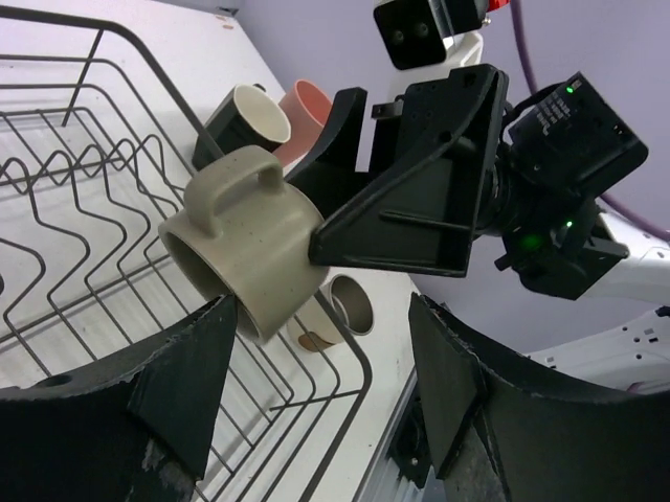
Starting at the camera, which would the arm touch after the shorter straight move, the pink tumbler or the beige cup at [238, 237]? The beige cup.
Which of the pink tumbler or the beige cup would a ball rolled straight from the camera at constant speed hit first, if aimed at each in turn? The beige cup.
